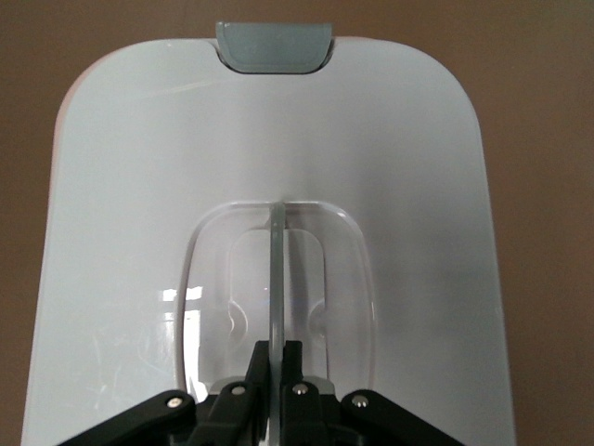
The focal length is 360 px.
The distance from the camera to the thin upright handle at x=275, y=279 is 171 mm.
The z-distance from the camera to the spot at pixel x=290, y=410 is 104 mm.
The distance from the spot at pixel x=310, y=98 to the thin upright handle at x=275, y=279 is 112 mm.
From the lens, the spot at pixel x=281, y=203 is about 201 mm away.
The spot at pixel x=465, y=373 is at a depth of 190 mm.
